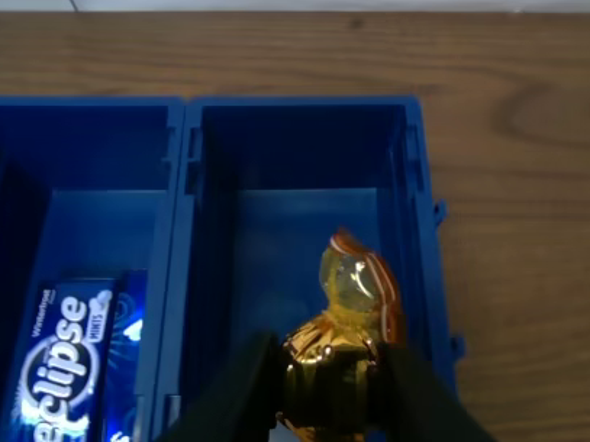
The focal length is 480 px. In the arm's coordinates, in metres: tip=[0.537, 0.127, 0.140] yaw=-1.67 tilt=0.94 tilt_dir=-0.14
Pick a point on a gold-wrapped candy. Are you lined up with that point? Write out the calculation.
Gold-wrapped candy: pixel (351, 300)
Going straight down, the gripper lands at: (338, 331)
Error right in the picture ≈ 0.002 m
Error up in the picture ≈ 0.005 m
Picture right, in the arm's axes = (cos(yaw), sin(yaw)) = (cos(-1.67), sin(-1.67)) = (-0.099, -0.995)
Picture up, in the arm's axes = (-sin(yaw), cos(yaw)) = (0.995, -0.099)
Move = error right · picture right + error up · picture up = 0.002 · (-0.099, -0.995) + 0.005 · (0.995, -0.099) = (0.005, -0.002) m
Target = tip + move = (0.537, 0.127) + (0.005, -0.002) = (0.542, 0.125) m
Length of the move = √(0.005² + (-0.002)²) = 0.005 m
Lined up (within 0.02 m)? 0.005 < 0.02, so yes
